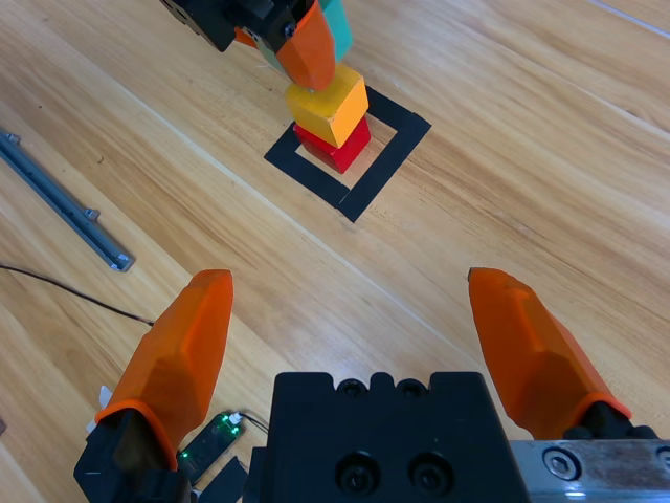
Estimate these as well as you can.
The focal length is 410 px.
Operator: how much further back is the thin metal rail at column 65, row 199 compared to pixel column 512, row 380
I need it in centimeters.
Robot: Approximately 26.3 cm.
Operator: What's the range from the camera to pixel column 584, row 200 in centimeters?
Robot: Approximately 29.9 cm.
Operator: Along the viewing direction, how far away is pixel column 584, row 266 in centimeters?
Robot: Approximately 29.2 cm.
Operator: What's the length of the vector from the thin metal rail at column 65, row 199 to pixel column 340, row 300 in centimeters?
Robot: Approximately 27.4 cm.
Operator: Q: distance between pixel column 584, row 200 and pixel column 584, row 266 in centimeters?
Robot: Approximately 4.9 cm.
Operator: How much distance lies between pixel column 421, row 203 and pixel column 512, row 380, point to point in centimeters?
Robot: Approximately 22.5 cm.
